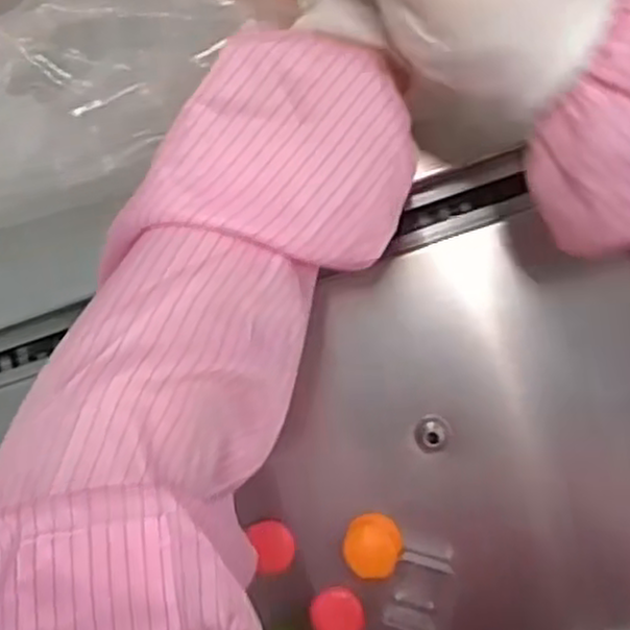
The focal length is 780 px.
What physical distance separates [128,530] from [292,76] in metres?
0.176

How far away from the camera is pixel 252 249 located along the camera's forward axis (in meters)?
0.299

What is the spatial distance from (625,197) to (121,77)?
0.247 meters

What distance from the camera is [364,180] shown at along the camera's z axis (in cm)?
30.9

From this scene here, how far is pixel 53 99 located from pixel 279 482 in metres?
0.235

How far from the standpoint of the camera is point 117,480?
10.29 inches

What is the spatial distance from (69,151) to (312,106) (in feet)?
0.481

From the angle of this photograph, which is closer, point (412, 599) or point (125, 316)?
point (125, 316)

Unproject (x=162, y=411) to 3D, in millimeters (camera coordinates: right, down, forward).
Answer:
(-53, 33, 271)

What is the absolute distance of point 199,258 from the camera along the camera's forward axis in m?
0.291

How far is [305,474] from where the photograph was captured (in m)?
0.442

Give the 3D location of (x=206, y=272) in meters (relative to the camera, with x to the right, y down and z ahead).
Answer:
(-0.041, -0.016, 0.290)

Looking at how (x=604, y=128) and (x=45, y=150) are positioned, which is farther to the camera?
(x=45, y=150)

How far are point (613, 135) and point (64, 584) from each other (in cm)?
22.8

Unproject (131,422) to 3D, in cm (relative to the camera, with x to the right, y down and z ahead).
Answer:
(-6.2, 3.6, 26.6)

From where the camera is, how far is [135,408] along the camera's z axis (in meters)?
0.267

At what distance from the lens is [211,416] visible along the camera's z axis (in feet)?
0.960

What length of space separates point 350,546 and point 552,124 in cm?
24.3

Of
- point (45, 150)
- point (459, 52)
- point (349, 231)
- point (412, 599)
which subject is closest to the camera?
point (459, 52)

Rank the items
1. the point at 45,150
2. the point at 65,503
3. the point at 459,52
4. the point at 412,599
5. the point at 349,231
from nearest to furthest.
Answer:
the point at 65,503, the point at 459,52, the point at 349,231, the point at 45,150, the point at 412,599

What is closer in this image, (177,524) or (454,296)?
(177,524)

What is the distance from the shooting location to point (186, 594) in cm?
25.4

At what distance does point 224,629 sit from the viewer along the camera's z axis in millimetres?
256
